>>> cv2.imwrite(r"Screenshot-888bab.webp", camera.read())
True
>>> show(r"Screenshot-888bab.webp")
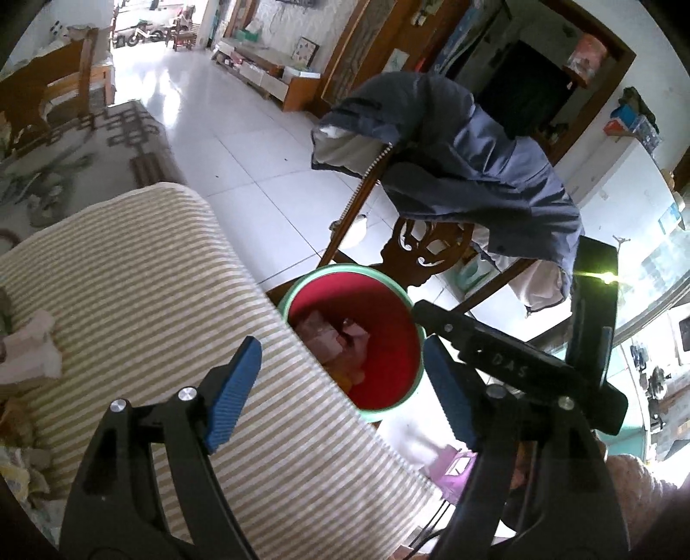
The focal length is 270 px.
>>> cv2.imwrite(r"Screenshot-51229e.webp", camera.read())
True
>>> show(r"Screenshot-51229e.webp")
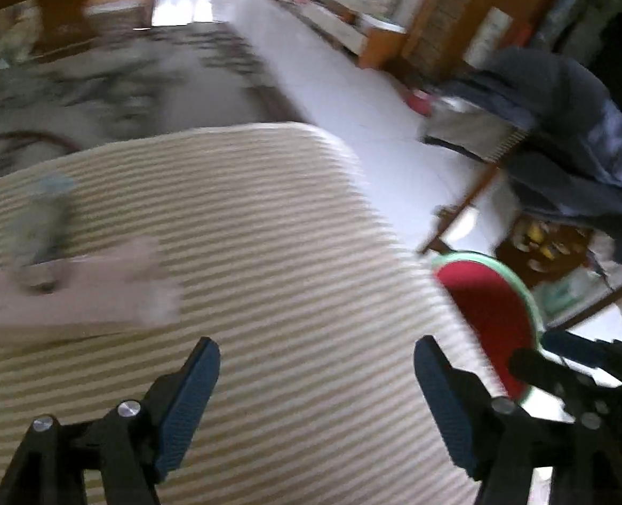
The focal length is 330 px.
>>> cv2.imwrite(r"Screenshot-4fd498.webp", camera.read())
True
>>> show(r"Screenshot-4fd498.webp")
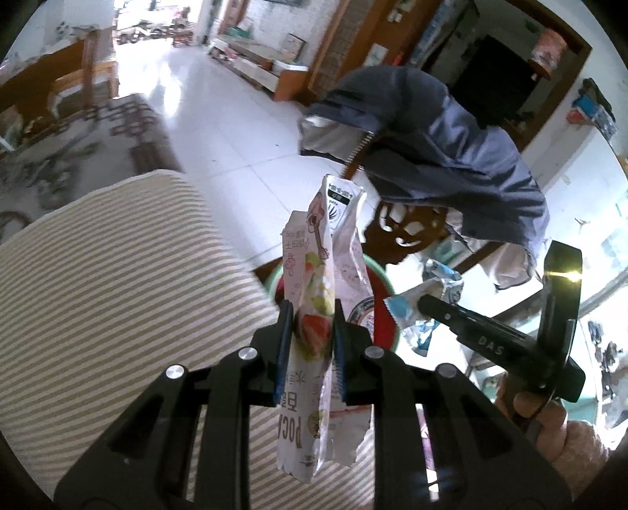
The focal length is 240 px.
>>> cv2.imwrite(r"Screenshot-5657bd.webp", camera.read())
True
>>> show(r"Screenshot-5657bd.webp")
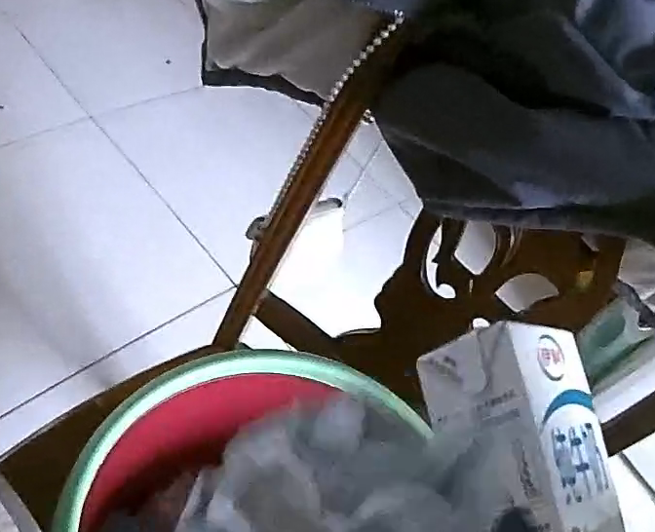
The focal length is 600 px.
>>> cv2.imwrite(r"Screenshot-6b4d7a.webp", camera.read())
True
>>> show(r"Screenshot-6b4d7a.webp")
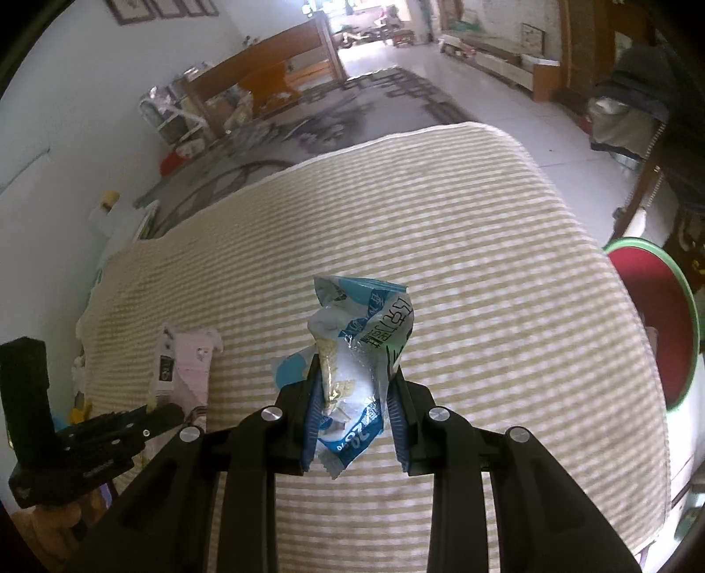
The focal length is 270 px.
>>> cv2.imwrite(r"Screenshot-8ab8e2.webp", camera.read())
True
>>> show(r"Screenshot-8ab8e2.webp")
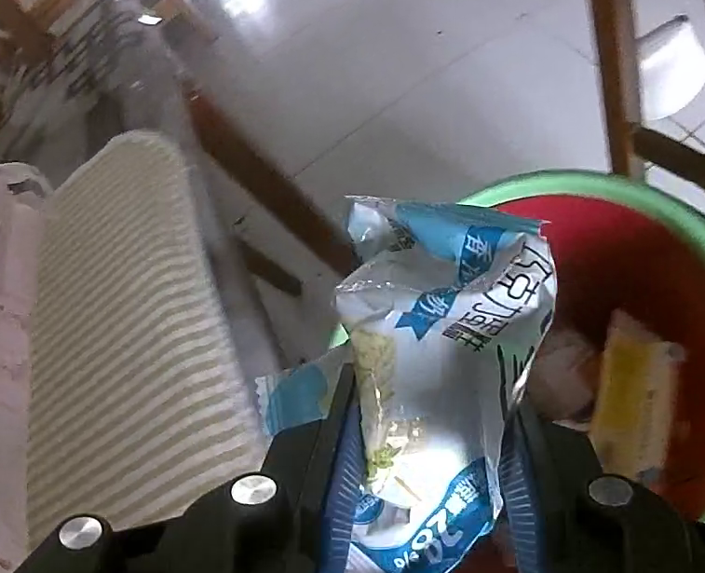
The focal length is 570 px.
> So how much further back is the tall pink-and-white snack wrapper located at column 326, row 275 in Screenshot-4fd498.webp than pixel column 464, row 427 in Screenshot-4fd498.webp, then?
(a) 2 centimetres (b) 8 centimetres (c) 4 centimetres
(b) 8 centimetres
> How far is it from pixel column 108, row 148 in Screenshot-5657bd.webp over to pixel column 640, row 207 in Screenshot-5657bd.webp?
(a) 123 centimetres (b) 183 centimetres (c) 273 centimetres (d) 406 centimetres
(a) 123 centimetres
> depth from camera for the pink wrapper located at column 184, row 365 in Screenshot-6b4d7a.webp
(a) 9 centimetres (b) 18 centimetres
(b) 18 centimetres
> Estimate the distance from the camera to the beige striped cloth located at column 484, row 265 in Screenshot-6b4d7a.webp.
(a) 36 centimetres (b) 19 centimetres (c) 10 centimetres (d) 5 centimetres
(b) 19 centimetres
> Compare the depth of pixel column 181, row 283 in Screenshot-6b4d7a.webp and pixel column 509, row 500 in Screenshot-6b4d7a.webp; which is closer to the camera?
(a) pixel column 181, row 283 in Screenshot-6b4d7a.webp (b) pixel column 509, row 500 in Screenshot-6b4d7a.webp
(b) pixel column 509, row 500 in Screenshot-6b4d7a.webp
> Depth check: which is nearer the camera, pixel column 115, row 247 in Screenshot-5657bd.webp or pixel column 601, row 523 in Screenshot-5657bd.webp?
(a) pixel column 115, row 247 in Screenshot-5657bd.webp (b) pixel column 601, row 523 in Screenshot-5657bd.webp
(b) pixel column 601, row 523 in Screenshot-5657bd.webp
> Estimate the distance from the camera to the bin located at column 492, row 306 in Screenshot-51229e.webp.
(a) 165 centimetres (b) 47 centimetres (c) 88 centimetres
(b) 47 centimetres
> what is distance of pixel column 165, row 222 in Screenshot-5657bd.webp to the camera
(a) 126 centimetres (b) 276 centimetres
(a) 126 centimetres
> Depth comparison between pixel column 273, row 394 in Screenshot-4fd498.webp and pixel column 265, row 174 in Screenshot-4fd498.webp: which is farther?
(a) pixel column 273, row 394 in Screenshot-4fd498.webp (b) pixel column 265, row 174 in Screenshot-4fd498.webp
(b) pixel column 265, row 174 in Screenshot-4fd498.webp
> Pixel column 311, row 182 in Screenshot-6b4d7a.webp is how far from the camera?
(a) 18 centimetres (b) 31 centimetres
(b) 31 centimetres
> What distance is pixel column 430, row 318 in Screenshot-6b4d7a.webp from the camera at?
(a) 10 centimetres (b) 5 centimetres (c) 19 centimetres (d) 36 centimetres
(c) 19 centimetres
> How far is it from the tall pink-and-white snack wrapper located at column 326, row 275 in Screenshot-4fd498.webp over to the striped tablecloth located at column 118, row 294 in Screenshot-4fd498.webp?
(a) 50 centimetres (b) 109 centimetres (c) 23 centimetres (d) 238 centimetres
(c) 23 centimetres
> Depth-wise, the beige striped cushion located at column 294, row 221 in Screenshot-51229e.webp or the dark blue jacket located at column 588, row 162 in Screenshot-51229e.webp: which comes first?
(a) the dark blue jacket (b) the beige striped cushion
(b) the beige striped cushion
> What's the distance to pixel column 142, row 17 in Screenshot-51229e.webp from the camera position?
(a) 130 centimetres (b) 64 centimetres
(a) 130 centimetres
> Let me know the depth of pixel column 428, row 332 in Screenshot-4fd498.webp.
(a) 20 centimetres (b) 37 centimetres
(a) 20 centimetres
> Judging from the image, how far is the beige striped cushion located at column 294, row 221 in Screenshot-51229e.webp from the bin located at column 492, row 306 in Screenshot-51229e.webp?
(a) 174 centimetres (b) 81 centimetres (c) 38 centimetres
(c) 38 centimetres
